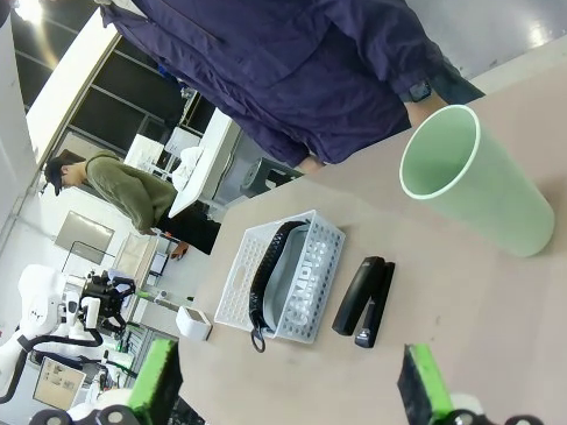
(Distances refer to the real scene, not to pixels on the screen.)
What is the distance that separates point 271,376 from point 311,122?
0.47 metres

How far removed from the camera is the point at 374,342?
20.53 inches

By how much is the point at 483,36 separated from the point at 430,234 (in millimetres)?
1943

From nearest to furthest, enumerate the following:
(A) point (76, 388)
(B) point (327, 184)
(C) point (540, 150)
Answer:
(C) point (540, 150) < (B) point (327, 184) < (A) point (76, 388)

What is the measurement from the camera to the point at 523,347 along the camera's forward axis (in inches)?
13.21

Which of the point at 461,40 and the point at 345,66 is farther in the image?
the point at 461,40

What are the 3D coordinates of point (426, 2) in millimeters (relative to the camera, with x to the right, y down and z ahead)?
(1021, -1479, 2608)

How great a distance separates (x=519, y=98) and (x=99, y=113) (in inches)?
261.06

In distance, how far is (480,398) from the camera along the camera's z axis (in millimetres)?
349

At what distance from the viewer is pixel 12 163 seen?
4527 millimetres

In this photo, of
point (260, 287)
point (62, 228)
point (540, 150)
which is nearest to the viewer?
point (540, 150)

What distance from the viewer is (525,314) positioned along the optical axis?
1.148 feet

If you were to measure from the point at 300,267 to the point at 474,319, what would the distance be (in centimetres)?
28.9

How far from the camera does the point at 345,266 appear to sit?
659 millimetres

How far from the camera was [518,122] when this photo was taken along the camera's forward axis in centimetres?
45.2

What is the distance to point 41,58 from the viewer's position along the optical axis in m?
5.23

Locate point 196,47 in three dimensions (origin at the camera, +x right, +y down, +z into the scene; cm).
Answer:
(-15.3, -29.6, 70.1)

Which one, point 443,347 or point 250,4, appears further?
point 250,4

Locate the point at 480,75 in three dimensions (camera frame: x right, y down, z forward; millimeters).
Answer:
(985, -686, 1872)

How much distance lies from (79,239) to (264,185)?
14.009 feet

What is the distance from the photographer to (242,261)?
2.925 feet

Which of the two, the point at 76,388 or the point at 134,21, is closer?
the point at 134,21

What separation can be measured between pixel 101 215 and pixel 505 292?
6.57 m
